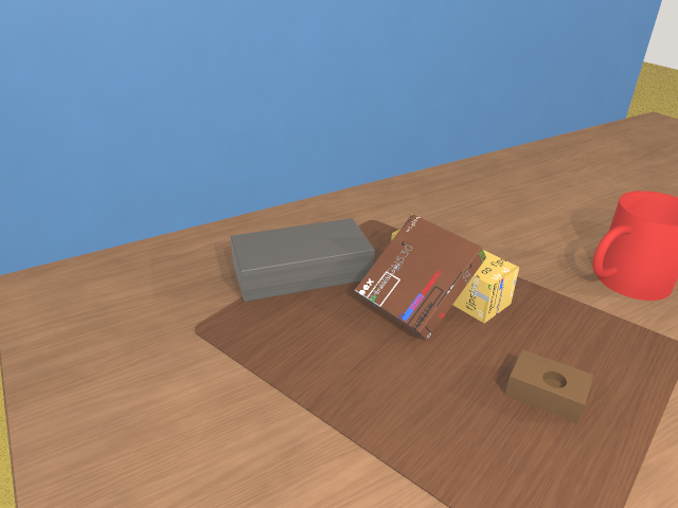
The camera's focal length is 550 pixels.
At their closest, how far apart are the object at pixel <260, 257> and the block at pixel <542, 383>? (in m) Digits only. 0.191
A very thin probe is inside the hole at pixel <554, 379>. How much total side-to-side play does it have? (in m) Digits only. 0.020
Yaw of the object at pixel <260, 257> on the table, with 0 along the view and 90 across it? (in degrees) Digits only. 72
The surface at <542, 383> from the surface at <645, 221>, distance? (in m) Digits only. 0.229
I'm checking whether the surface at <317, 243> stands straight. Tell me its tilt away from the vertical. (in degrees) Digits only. 90
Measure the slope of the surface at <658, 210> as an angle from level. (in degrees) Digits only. 90
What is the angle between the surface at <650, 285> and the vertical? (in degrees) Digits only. 0
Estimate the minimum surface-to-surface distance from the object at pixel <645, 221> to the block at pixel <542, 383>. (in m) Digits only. 0.158
